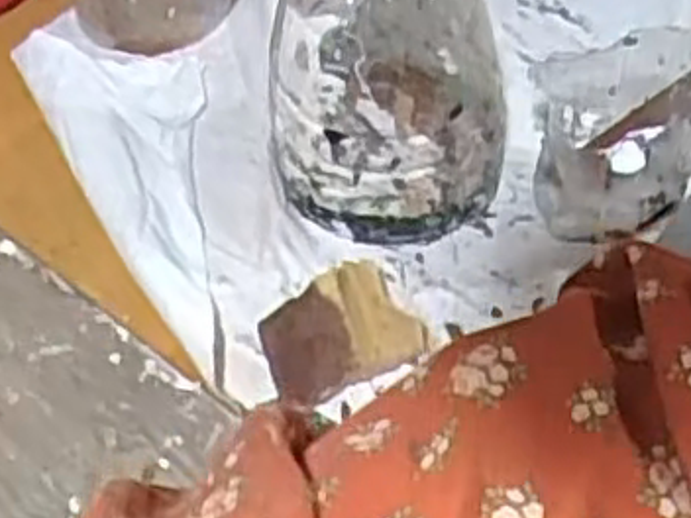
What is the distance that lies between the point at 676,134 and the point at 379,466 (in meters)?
0.274

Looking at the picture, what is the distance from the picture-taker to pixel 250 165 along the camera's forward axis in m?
0.573

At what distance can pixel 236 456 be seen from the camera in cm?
26.0

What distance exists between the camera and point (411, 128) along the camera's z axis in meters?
0.478

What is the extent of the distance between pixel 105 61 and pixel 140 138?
60 mm

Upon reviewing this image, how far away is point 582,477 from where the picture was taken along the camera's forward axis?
0.792 ft

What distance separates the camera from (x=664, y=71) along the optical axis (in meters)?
0.528

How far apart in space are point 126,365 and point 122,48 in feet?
0.686

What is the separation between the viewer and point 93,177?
1.825 feet

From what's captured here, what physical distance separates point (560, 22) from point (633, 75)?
8.5 centimetres

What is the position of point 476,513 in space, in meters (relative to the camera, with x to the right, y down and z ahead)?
(0.026, 0.050, 0.240)

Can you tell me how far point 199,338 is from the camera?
50.5cm

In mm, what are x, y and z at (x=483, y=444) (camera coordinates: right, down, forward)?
(28, 37, 244)

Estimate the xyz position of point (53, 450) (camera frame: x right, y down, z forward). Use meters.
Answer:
(-0.114, 0.075, 0.475)

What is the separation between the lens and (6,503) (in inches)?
18.22

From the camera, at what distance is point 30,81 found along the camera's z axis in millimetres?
608

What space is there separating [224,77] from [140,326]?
15.4 cm
